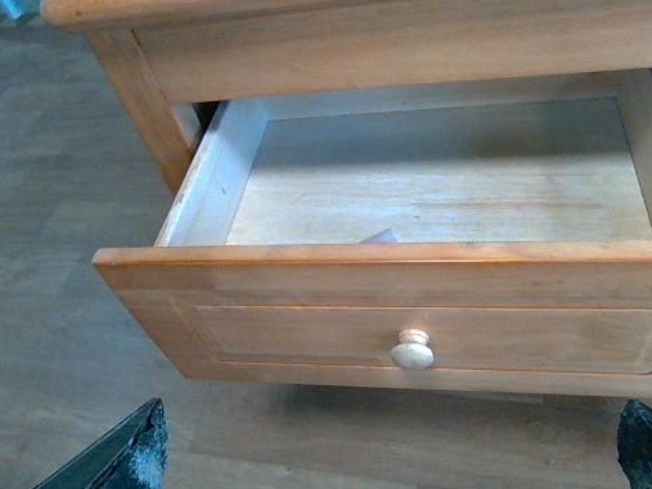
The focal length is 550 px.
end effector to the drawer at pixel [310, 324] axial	0.207 metres
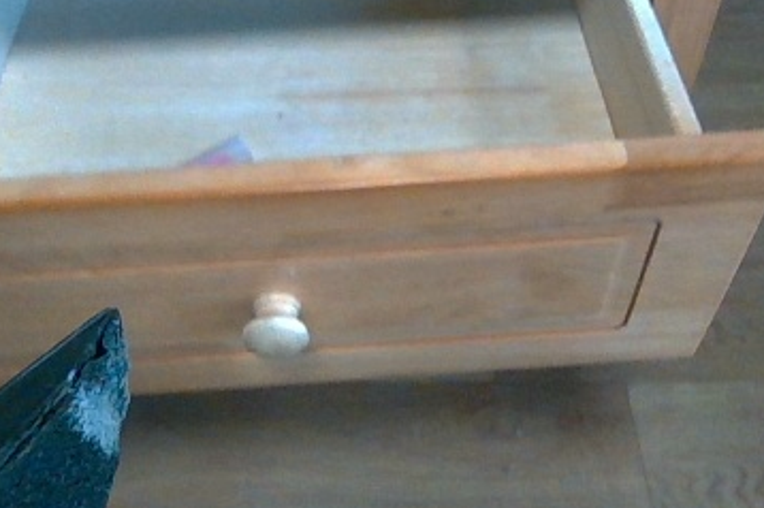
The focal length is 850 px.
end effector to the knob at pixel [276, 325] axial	0.166 metres
